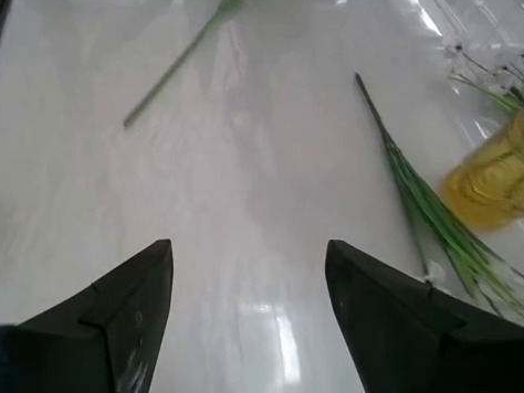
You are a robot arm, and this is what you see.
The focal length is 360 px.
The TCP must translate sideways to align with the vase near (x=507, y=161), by 7.8 in right.
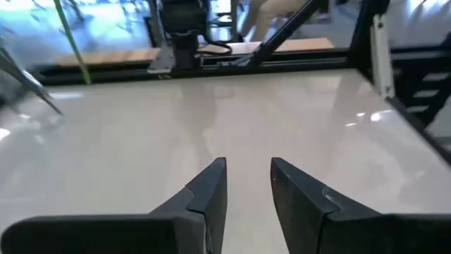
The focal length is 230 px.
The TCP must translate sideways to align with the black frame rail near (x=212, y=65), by 1.7 in left.
